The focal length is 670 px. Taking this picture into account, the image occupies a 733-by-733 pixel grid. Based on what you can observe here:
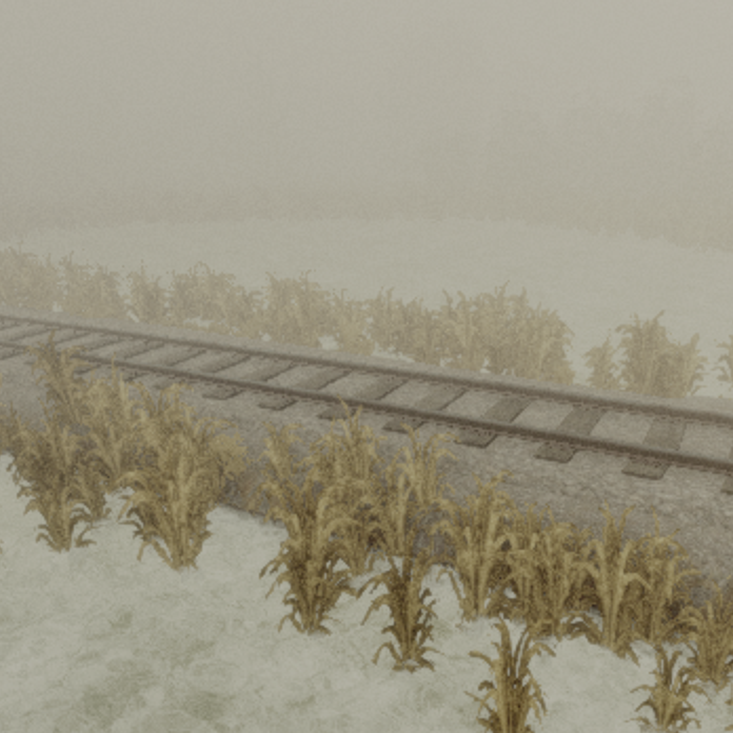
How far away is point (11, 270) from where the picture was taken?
24725 mm

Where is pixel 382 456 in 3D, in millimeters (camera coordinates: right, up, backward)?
(280, -1307, -9735)

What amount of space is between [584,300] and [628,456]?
14467mm

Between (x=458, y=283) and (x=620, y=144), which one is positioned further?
(x=620, y=144)

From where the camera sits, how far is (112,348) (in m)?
15.7

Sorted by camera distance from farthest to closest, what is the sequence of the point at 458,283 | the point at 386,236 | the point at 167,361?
the point at 386,236 → the point at 458,283 → the point at 167,361

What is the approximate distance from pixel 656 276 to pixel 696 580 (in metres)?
20.6

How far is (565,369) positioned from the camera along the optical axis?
1200 cm

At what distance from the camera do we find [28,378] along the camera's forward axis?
14333mm

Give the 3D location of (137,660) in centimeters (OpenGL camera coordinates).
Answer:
(-243, -322, -757)

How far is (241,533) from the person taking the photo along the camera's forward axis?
9649 millimetres

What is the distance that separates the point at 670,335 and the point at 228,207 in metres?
32.6

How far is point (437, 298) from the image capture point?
79.3 feet

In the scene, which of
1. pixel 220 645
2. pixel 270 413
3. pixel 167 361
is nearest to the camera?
pixel 220 645

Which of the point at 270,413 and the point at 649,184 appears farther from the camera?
the point at 649,184

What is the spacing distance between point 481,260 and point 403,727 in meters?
26.6

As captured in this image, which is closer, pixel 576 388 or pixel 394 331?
pixel 576 388

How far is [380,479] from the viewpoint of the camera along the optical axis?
359 inches

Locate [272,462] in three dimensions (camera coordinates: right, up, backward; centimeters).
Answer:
(-122, -133, -946)

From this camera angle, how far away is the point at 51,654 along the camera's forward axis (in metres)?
7.83

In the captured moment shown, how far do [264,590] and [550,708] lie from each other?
389cm

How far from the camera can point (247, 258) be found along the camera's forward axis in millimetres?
34752
